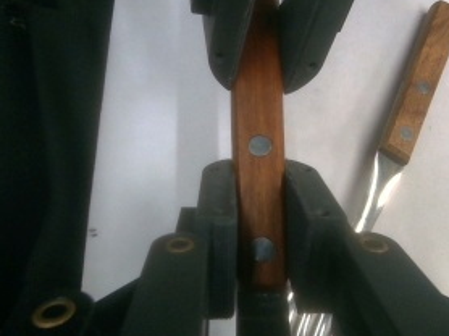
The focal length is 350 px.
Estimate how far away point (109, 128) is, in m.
0.128
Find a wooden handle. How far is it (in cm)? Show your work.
Location: (436, 37)
Endpoints: (404, 76), (435, 87)
Size in pixels = √((435 − 404)² + (87 − 76)²) = 33 px
Actual size ≈ 1.4 cm
Depth = focal length × actual size ÷ size in pixels = 350 × 1.4 ÷ 33 = 14.8 cm
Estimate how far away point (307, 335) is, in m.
0.101
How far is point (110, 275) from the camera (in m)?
0.114
